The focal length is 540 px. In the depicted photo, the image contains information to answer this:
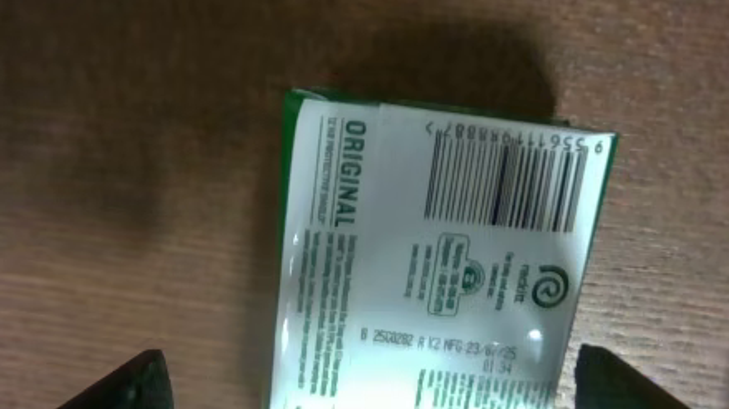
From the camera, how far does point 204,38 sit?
11.1cm

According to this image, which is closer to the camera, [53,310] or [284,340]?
[284,340]

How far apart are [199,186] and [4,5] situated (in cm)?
5.5

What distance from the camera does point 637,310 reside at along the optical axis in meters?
0.126

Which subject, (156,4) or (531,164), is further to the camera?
(156,4)

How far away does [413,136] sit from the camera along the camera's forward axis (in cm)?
8.2

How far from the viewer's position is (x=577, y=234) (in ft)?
0.281

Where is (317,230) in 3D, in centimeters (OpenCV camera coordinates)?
(-0.7, 0.4, 8.5)

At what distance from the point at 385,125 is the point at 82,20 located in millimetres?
73

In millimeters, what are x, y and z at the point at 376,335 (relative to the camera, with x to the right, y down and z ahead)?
(2, 21, 89)

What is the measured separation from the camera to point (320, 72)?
0.113 m

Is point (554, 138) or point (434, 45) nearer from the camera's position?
point (554, 138)

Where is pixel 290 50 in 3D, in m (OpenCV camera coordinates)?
(-0.015, -0.032, 0.112)

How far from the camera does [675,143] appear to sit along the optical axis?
0.117 metres

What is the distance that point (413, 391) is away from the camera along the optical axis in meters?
0.092

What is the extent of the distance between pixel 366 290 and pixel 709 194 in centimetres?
8.5

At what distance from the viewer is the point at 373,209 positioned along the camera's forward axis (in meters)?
0.084

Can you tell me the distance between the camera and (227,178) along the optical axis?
118 millimetres

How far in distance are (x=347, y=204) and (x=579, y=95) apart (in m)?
0.062

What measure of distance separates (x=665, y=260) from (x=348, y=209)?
0.082 m

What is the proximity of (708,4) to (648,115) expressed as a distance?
0.083 feet
